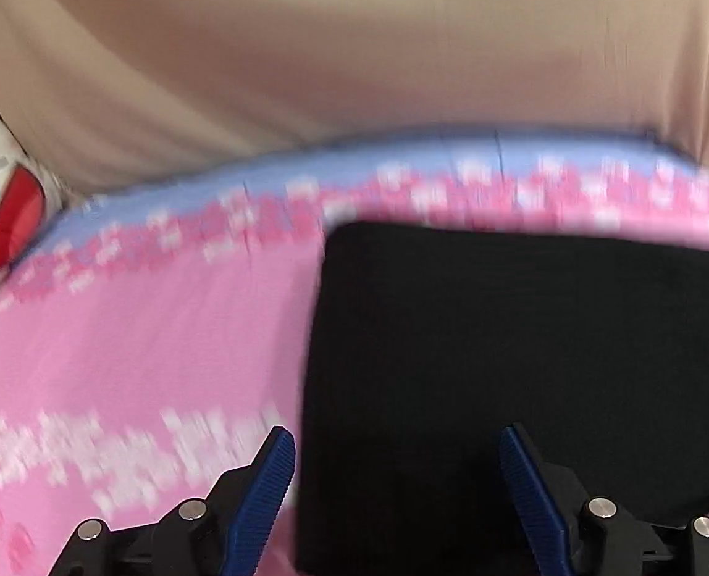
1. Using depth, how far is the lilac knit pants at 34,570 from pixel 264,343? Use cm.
Lilac knit pants not found.
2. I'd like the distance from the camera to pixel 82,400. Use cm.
23.7
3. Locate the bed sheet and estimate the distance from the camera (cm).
119,354, 26.9 centimeters
